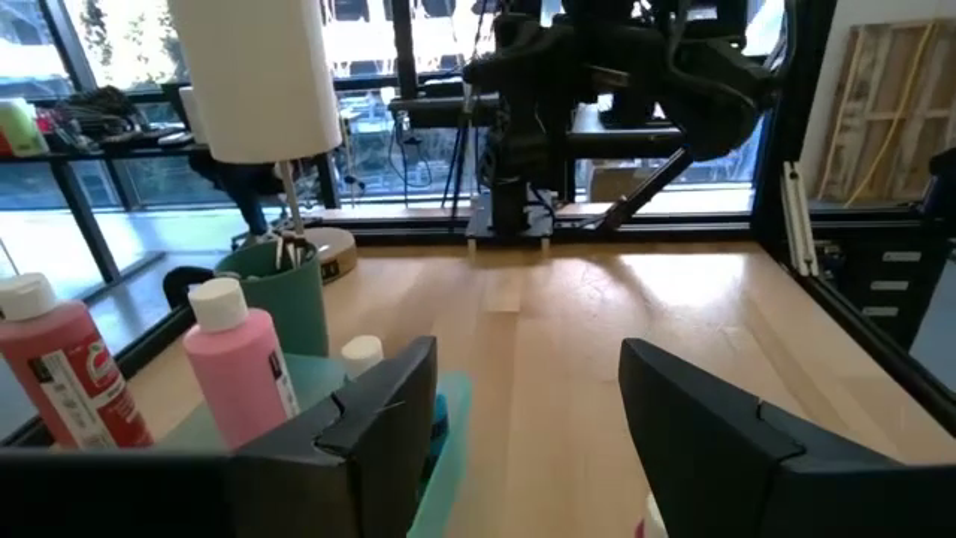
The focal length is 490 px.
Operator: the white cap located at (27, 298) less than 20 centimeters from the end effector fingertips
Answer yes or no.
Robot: No.
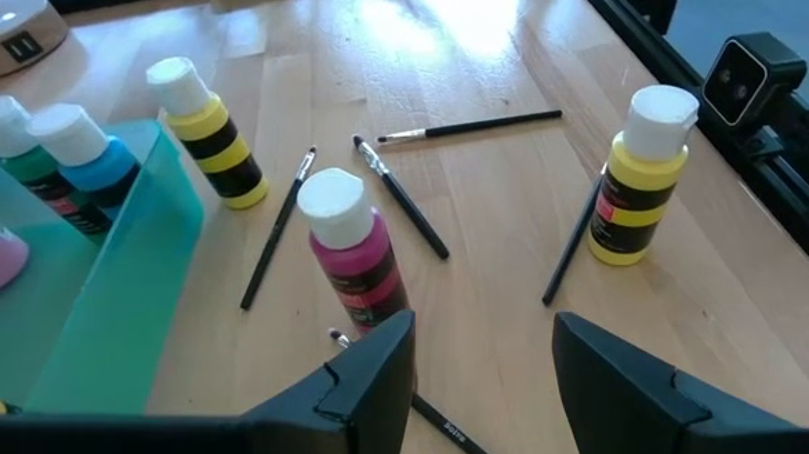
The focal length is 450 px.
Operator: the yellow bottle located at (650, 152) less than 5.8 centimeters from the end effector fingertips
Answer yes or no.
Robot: No.
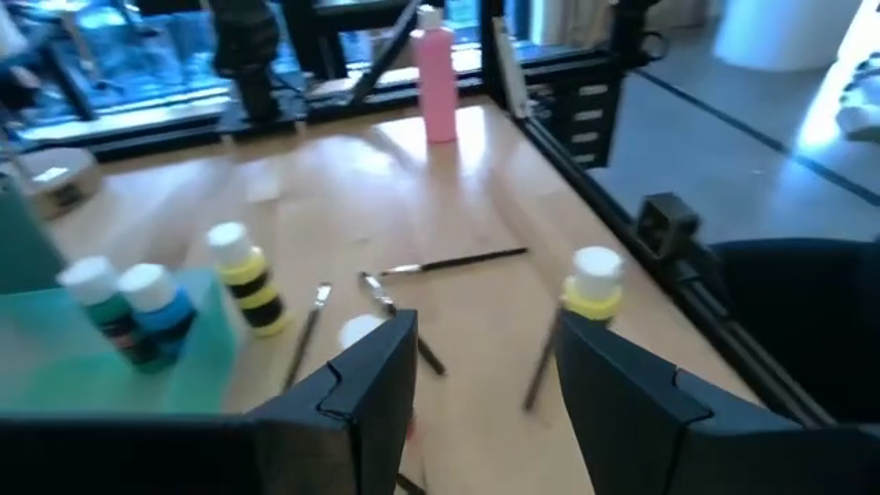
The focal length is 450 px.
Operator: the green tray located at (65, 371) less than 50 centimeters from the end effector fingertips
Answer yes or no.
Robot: Yes.
